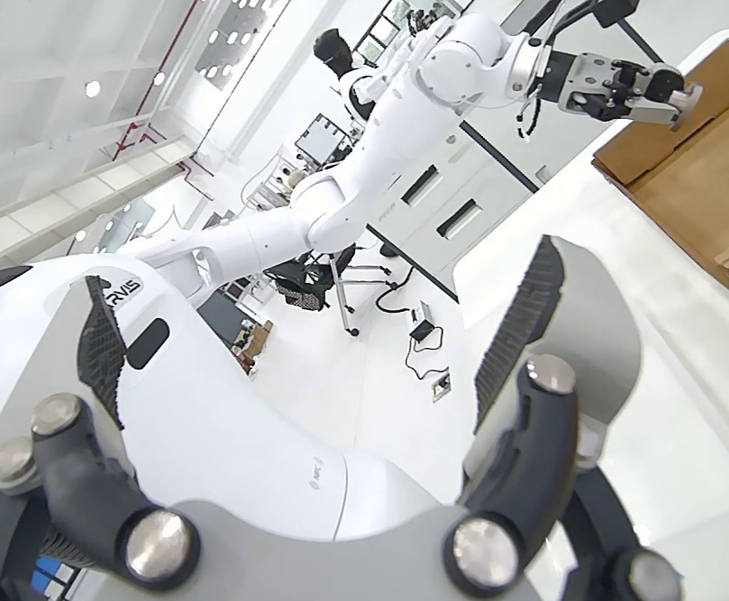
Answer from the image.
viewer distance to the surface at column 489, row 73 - 0.505 meters
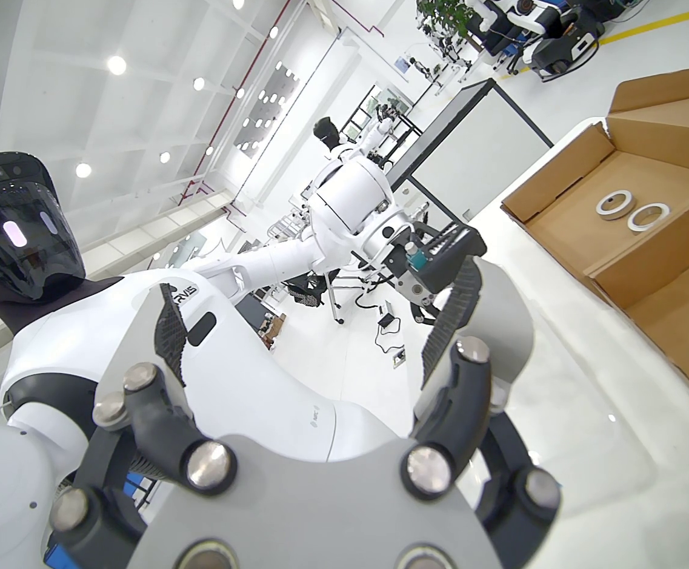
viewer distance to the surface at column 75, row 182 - 3.497 meters
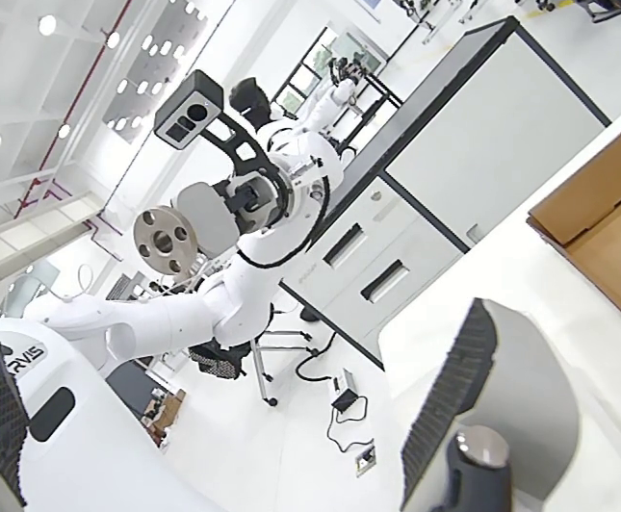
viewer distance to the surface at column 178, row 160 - 5.632 meters
